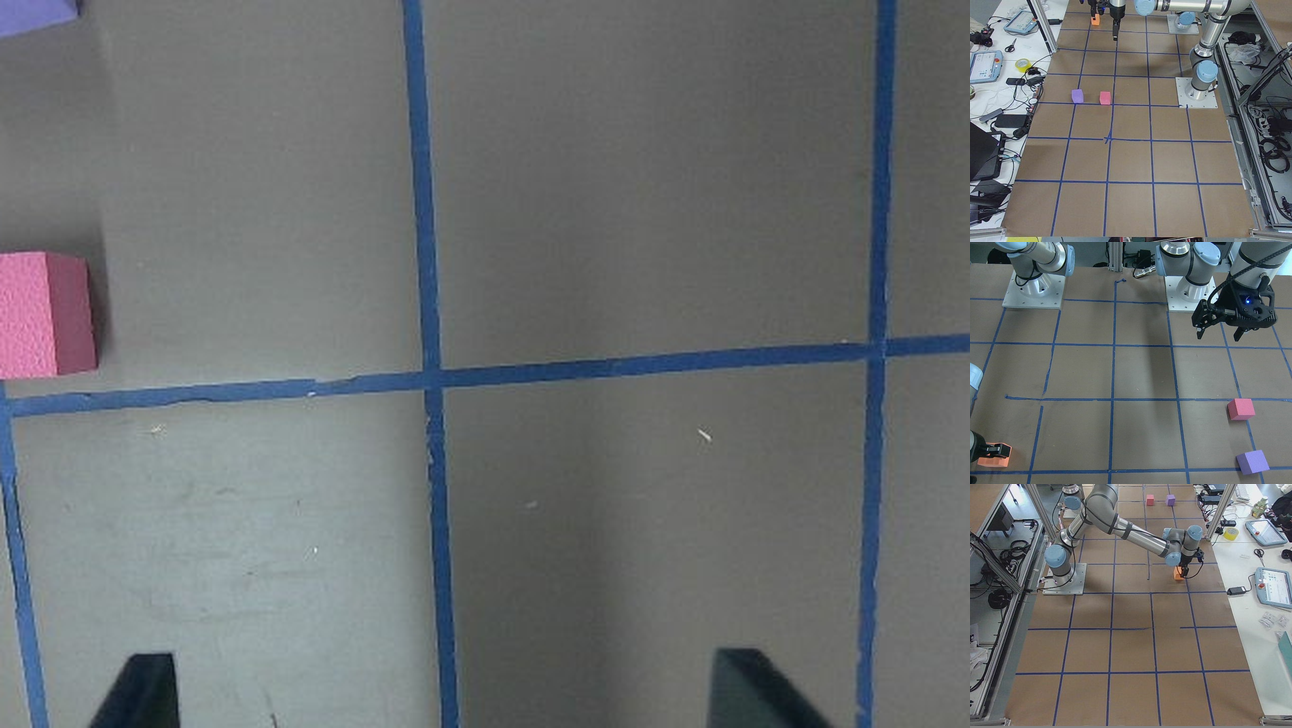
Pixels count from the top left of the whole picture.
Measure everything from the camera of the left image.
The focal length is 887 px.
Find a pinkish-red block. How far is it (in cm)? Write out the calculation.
Location: (4, 318)
Edges: (5, 255), (14, 378)
Apparent size = √((14 - 5)² + (378 - 255)²) = 123 px
Actual size ≈ 5.8 cm
Depth = focal length × actual size / apparent size = 887 × 5.8 / 123 = 41.8 cm
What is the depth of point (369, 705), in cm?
51.6
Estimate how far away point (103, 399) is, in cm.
48.7
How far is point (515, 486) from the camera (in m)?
0.492
